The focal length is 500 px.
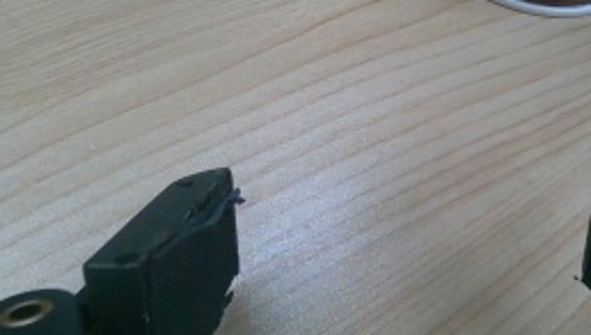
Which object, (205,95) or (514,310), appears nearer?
(514,310)

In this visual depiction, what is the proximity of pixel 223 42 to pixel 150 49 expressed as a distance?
0.071ft

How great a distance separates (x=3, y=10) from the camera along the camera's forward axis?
163 millimetres

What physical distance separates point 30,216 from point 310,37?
0.306ft

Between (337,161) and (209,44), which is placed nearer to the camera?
(337,161)

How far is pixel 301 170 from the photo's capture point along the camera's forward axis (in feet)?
0.432

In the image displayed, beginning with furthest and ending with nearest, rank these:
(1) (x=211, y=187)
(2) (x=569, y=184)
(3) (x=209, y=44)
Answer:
(3) (x=209, y=44) → (2) (x=569, y=184) → (1) (x=211, y=187)

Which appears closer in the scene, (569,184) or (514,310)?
(514,310)

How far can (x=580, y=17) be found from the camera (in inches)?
6.94

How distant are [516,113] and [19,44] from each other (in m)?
0.148

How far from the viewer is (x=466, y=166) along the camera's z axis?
13.4cm

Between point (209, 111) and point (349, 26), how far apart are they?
57mm

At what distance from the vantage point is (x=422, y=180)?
131 millimetres

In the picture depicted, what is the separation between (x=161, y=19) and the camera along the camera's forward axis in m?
0.164

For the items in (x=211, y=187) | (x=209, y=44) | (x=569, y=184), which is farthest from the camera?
(x=209, y=44)

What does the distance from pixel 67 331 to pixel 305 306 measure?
0.192ft

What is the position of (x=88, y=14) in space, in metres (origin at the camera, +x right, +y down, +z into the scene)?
(-0.063, -0.047, 0.164)

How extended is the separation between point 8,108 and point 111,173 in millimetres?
36

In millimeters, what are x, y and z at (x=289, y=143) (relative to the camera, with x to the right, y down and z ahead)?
(-1, -7, 137)

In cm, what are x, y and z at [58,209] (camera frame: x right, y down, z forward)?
(-5.5, 1.0, 12.4)

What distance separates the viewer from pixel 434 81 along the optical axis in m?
0.153

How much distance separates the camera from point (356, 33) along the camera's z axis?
0.540ft

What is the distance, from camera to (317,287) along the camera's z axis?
0.370 ft
